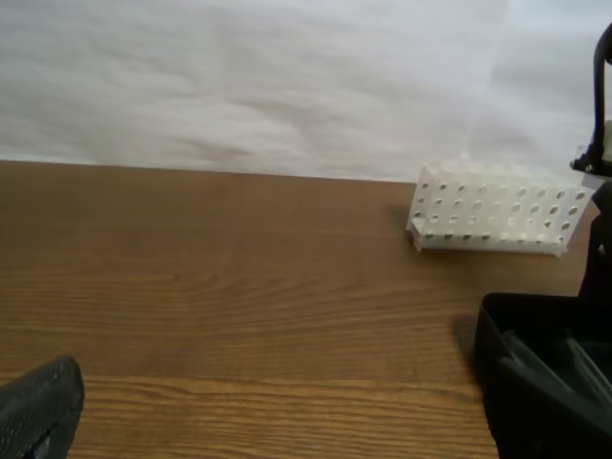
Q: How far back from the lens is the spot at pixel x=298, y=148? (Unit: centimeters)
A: 61.6 cm
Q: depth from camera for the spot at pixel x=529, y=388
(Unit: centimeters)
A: 8.5 cm
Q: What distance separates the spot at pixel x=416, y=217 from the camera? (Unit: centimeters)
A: 48.6 cm
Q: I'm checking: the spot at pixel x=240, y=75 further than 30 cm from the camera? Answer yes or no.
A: yes
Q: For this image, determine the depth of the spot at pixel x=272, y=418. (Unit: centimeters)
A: 27.5 cm
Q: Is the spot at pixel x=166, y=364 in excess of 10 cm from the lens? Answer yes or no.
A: yes
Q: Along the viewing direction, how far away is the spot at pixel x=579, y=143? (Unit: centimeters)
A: 64.1 cm
